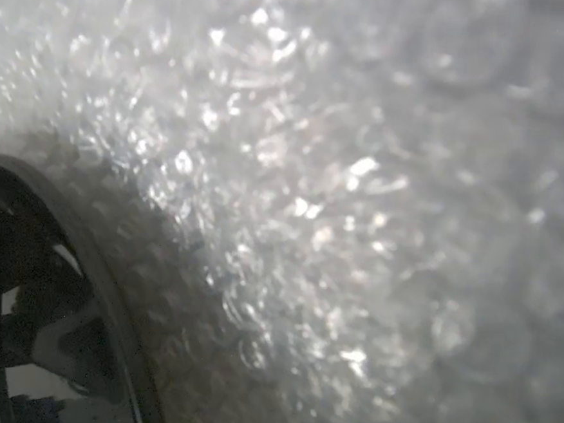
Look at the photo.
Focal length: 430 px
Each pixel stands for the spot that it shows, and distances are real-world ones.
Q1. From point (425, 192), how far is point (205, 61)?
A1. about 47 mm

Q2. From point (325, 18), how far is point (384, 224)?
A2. about 33 mm

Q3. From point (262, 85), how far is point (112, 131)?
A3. about 43 mm

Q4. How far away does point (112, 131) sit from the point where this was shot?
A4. about 102 mm

